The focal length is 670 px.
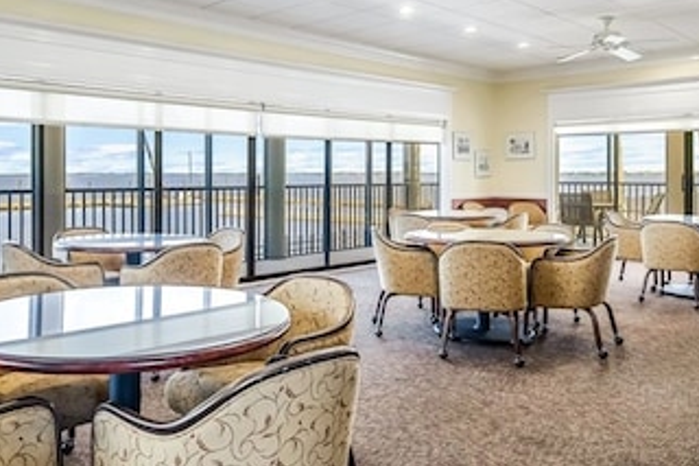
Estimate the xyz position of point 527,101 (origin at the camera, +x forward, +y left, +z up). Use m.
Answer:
(10.48, -2.70, 2.04)

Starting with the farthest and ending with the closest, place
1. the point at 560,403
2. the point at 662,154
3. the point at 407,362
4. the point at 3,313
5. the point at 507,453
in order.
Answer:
1. the point at 662,154
2. the point at 407,362
3. the point at 560,403
4. the point at 507,453
5. the point at 3,313

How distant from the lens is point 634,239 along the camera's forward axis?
24.8 ft

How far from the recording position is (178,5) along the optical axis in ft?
20.3

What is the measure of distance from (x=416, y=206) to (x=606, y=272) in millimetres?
5320

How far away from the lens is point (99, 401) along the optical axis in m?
2.62

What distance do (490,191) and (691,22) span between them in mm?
4090

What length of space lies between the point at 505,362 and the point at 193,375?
2.64 m

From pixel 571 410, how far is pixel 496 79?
7.71 m

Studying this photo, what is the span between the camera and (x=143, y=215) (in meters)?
6.86

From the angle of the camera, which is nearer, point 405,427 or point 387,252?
point 405,427

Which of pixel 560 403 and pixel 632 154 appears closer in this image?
pixel 560 403

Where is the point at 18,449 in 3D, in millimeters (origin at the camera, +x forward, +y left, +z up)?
(1704, 845, -546)

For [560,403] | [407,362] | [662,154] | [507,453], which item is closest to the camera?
[507,453]

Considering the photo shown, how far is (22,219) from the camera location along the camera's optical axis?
6.43 meters

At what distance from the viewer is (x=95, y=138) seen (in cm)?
643

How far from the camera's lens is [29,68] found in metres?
5.34

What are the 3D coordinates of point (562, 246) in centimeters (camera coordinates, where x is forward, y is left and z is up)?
(540, -163, -8)

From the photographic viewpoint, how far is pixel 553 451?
3243 millimetres

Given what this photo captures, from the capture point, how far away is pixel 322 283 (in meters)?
2.92

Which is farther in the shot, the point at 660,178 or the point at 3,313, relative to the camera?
the point at 660,178

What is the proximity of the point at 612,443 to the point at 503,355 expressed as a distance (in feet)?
4.86

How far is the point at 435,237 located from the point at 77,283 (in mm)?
2904
